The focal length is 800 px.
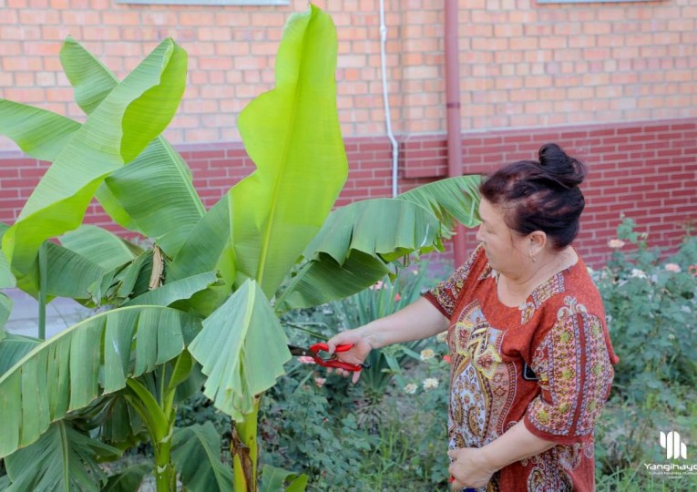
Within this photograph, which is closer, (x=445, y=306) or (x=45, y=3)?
(x=445, y=306)

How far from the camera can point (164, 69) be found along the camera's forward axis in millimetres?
2531

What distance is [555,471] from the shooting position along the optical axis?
7.98 feet

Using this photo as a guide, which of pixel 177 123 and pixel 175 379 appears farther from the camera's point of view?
pixel 177 123

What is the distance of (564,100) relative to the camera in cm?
767

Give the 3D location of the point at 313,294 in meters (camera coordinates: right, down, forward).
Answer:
(-0.13, 0.19, 3.05)

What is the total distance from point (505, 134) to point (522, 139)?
181mm

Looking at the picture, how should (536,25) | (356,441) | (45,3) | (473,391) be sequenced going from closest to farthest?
1. (473,391)
2. (356,441)
3. (45,3)
4. (536,25)

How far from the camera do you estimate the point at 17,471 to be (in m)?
2.68

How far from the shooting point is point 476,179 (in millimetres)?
3234

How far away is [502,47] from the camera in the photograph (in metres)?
7.41

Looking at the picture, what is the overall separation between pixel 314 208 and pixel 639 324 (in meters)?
2.78

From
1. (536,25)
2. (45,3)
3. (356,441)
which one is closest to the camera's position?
(356,441)

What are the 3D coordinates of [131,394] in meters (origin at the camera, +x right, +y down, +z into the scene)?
(-0.77, 0.53, 2.85)

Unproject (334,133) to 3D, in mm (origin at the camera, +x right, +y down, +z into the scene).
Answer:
(-43, -358, 2539)

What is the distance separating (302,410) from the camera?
391 cm

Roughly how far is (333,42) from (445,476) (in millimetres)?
2354

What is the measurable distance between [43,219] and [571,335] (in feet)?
5.21

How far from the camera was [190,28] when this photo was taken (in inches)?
263

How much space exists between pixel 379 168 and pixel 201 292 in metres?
4.74

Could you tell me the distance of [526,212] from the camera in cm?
228

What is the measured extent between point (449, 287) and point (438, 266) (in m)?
4.53

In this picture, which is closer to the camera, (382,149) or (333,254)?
(333,254)
